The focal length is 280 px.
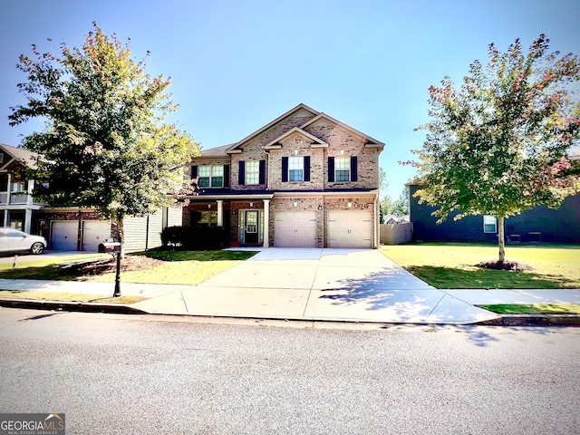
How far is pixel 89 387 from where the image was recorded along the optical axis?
10.6 ft

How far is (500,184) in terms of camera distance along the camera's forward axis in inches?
396

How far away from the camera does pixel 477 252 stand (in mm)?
17250

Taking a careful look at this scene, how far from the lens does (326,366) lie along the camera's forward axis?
3.73 meters

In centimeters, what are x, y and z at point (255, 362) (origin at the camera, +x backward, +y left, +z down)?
(-385, 48, 201)

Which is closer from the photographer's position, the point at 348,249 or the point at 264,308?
the point at 264,308

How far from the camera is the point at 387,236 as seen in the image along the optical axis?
76.4 ft

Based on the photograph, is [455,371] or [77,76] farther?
[77,76]

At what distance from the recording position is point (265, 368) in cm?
368

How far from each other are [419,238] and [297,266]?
18823mm

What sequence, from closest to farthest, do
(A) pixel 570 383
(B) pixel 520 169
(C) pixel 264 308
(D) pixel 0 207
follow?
1. (A) pixel 570 383
2. (C) pixel 264 308
3. (B) pixel 520 169
4. (D) pixel 0 207

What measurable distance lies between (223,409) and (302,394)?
846 mm

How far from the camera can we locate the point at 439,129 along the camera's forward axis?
1180cm

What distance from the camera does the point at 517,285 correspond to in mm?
8250

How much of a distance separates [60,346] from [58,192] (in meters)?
8.33

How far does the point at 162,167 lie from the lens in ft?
37.8

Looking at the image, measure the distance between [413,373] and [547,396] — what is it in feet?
4.34

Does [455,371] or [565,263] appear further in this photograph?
[565,263]

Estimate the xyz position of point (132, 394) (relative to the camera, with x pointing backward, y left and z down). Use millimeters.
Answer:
(-3096, 1750, 1972)

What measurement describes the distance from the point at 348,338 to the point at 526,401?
2.35 metres

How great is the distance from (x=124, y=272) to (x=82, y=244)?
13.1m

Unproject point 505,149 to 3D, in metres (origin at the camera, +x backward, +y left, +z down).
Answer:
(-10.23, -7.92, -2.48)

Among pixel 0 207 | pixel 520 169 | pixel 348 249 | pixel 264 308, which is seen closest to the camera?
pixel 264 308
